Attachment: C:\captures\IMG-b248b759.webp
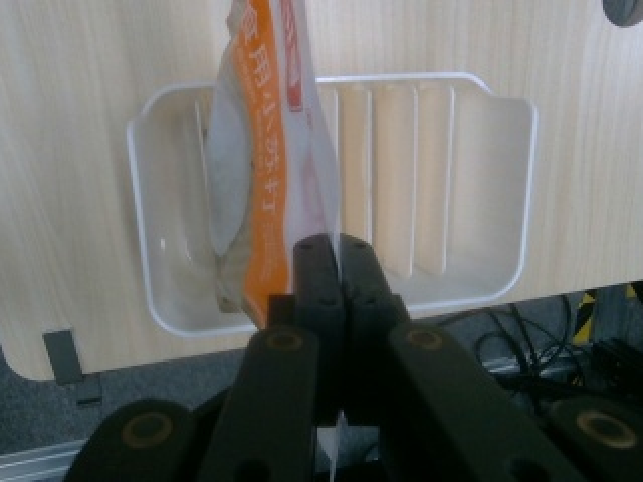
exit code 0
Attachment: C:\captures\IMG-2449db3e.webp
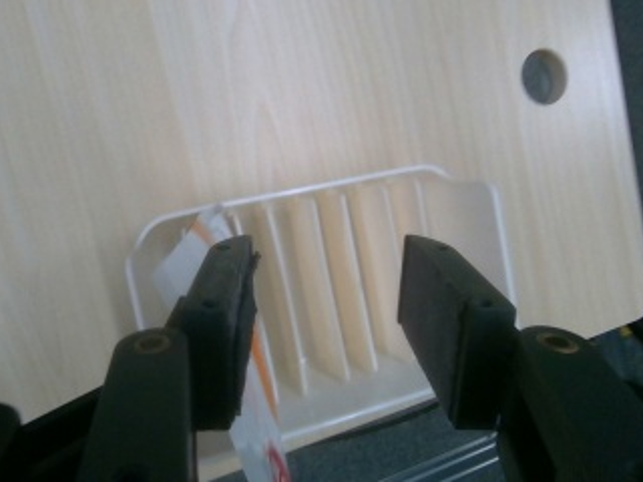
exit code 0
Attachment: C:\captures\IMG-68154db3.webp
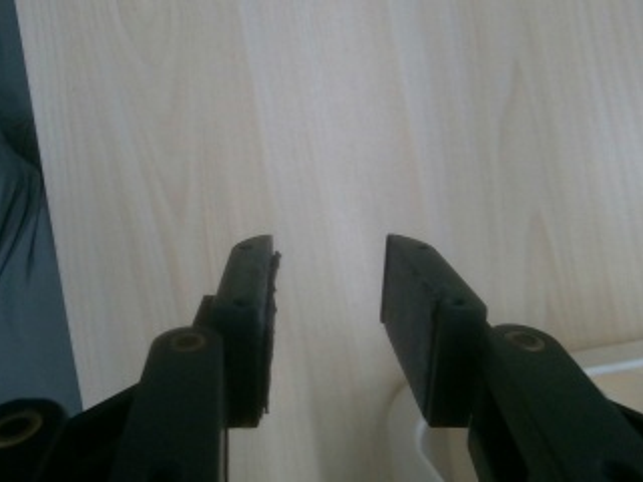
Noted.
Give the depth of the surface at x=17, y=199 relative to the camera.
It's about 271 mm away.
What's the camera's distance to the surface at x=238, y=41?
I'd estimate 225 mm.
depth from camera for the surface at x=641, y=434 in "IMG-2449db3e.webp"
I'd say 54 mm.
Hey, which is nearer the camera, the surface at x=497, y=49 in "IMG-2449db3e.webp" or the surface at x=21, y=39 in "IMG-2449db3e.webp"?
Closer: the surface at x=21, y=39 in "IMG-2449db3e.webp"
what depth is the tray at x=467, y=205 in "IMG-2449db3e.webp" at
Depth: 314 mm.
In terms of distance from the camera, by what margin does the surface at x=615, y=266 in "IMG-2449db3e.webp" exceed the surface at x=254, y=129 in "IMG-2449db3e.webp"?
Just about 116 mm.
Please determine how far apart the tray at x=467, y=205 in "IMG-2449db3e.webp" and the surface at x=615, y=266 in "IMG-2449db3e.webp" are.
It's about 239 mm.
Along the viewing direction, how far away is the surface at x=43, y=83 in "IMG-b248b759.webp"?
Its depth is about 277 mm.
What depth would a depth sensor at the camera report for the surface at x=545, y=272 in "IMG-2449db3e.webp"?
426 mm or so.
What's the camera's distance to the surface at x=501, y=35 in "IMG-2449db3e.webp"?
The camera is 400 mm from the surface at x=501, y=35 in "IMG-2449db3e.webp".
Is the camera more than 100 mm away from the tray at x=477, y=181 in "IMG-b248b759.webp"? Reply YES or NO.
YES
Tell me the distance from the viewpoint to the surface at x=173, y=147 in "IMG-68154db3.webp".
About 217 mm.
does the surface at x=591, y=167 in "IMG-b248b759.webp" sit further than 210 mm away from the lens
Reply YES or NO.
YES
